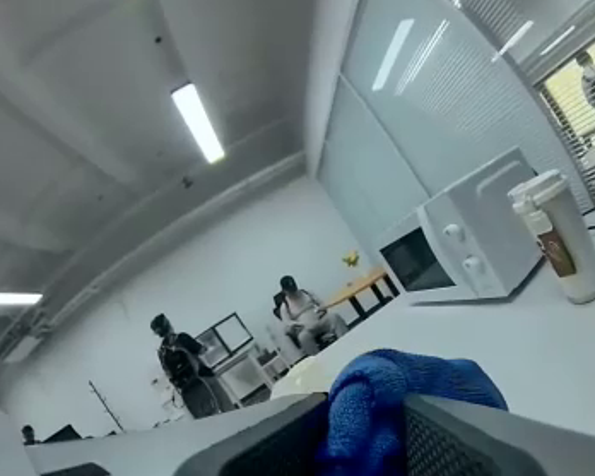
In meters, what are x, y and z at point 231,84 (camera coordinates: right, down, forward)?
(-0.878, -1.897, 3.118)

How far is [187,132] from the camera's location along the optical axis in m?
3.513

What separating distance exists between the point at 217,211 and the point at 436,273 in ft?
13.260

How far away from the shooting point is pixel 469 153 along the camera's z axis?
1.283 metres

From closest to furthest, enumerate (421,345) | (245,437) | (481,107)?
(245,437) → (421,345) → (481,107)

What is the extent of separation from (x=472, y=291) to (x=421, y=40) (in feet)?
4.883

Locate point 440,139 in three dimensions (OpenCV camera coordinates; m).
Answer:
(0.881, -0.660, 1.458)

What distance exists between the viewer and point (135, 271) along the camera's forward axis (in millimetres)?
4027

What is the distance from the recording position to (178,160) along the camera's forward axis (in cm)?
384.4

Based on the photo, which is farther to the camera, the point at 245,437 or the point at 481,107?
the point at 481,107

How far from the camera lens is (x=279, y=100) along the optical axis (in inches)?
146.53

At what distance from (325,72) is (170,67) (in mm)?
1651

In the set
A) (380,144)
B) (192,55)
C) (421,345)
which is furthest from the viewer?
(192,55)

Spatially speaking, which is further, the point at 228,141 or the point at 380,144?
the point at 228,141

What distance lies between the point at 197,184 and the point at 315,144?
1.832m

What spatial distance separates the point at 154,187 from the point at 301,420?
460.0 centimetres

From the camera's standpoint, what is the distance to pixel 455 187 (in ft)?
1.377

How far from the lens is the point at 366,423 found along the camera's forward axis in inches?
3.19

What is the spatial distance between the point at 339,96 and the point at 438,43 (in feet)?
4.348

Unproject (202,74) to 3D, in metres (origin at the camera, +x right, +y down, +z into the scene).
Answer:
(-1.139, -1.845, 2.794)

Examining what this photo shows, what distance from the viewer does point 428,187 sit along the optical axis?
1801mm

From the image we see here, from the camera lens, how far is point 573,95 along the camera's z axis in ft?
1.983

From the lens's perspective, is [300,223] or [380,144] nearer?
[380,144]
